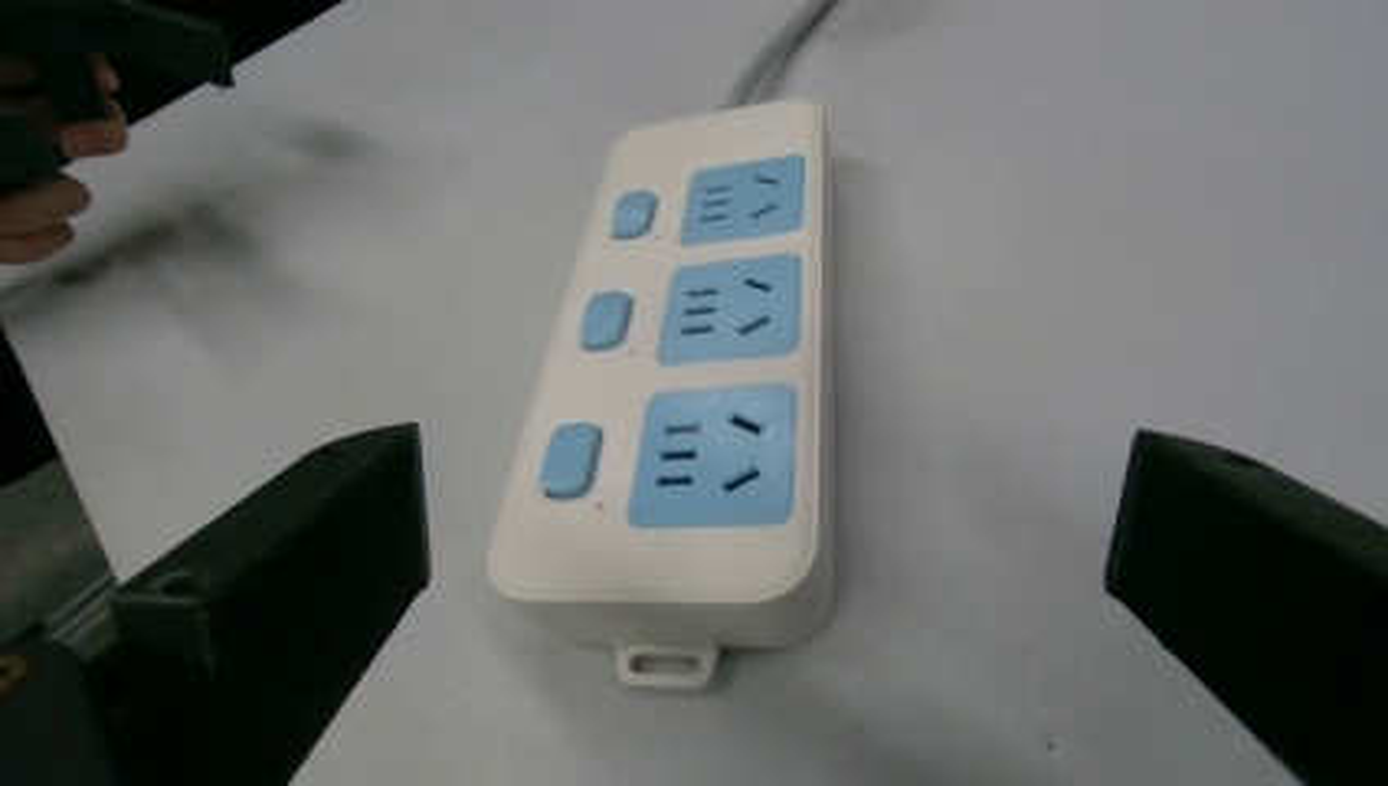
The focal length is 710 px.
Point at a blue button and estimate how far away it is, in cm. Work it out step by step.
Location: (574, 443)
Opposite edges: (561, 500), (580, 423)
Size in the image = √((580 − 561)² + (500 − 423)²) = 79 px
True size ≈ 1.9 cm
Distance = focal length × true size ÷ size in the image = 710 × 1.9 ÷ 79 = 17.1 cm
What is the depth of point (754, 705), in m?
0.145
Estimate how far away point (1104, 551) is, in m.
0.144
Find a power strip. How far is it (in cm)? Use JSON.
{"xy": [662, 535], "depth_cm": 14.2}
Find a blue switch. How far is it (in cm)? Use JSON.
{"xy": [633, 217], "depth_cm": 20.8}
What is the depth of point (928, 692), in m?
0.138
